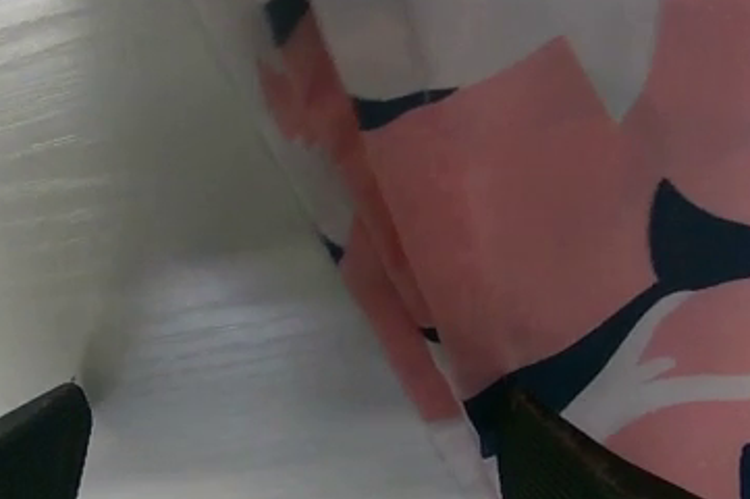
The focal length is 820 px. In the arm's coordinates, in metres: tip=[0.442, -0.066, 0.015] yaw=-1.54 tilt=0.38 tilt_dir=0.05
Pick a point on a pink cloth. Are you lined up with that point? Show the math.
Pink cloth: pixel (618, 84)
Where the gripper would land: (287, 389)
Gap right in the picture ≈ 0.049 m
Gap up in the picture ≈ 0.060 m
Picture right, in the arm's axes = (cos(yaw), sin(yaw)) = (cos(-1.54), sin(-1.54)) = (0.031, -1.000)
Picture up, in the arm's axes = (-sin(yaw), cos(yaw)) = (1.000, 0.031)
Move = gap right * picture right + gap up * picture up = 0.049 * (0.031, -1.000) + 0.060 * (1.000, 0.031) = (0.062, -0.047) m
New position = tip + move = (0.442, -0.066) + (0.062, -0.047) = (0.504, -0.113) m
Length of the move = sqrt(0.062^2 + (-0.047)^2) = 0.078 m
Lined up (within 0.02 m)? 0.078 >= 0.02, so no
